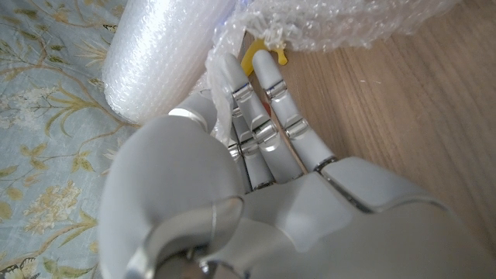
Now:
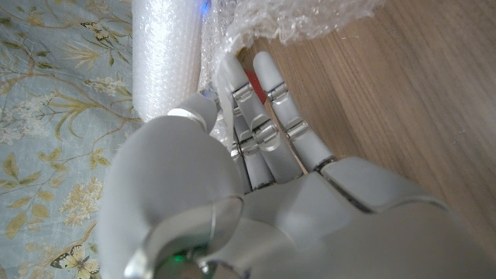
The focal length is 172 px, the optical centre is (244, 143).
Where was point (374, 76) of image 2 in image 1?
[397, 137]
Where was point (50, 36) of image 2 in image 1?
[70, 33]
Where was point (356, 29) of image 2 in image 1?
[379, 73]
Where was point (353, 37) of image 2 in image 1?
[373, 82]
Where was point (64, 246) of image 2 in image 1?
[16, 256]
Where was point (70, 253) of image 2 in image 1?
[19, 266]
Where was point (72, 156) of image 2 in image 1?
[55, 154]
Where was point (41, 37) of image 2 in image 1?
[61, 32]
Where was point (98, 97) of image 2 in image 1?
[100, 97]
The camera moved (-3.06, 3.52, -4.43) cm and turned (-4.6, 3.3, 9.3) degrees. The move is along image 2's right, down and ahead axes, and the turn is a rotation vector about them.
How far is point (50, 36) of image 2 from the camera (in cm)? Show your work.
In image 1: (70, 33)
Lens distortion: small, but non-square pixels can throw off triangulation
Estimated depth ≈ 52.7 cm
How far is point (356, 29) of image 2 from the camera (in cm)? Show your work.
In image 1: (379, 73)
Lens distortion: small, but non-square pixels can throw off triangulation
Estimated depth ≈ 23.2 cm
